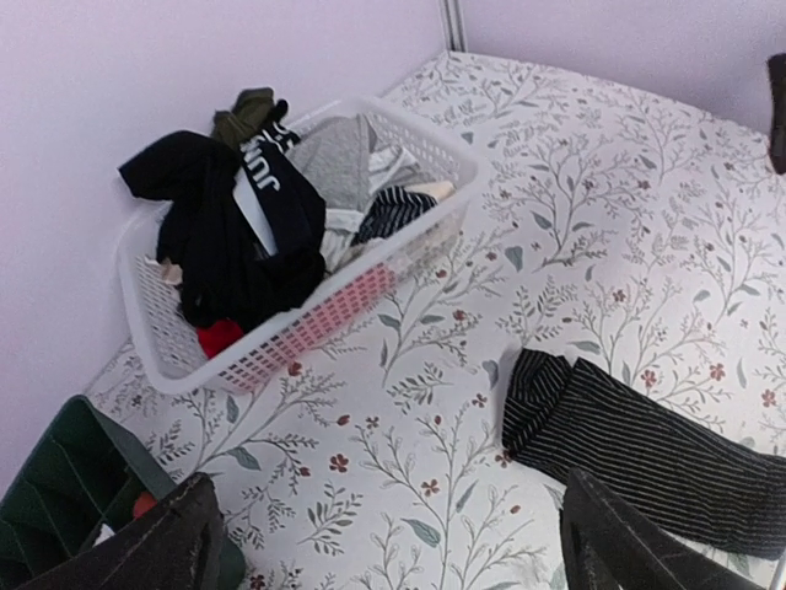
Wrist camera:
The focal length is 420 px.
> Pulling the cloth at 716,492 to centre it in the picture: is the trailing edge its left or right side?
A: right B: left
A
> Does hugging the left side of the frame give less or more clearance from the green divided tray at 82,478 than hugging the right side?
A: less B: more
A
